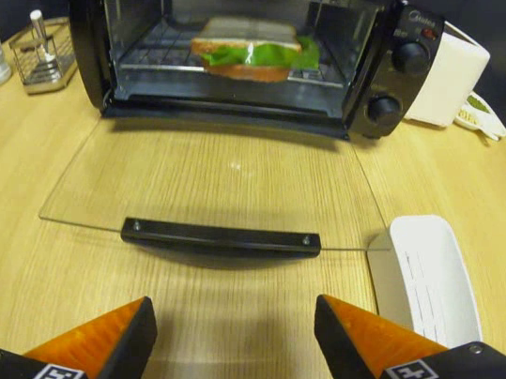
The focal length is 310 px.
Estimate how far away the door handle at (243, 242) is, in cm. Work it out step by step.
Real size ≈ 13.4 cm
Edge pixels: (121, 231), (321, 249)
Size in pixels = √((321 - 121)² + (249 - 231)²) = 201 px
Distance from the camera = focal length × real size / size in pixels = 310 × 13.4 / 201 = 20.7 cm
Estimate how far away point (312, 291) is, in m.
0.217
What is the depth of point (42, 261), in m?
0.206
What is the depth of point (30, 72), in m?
0.363
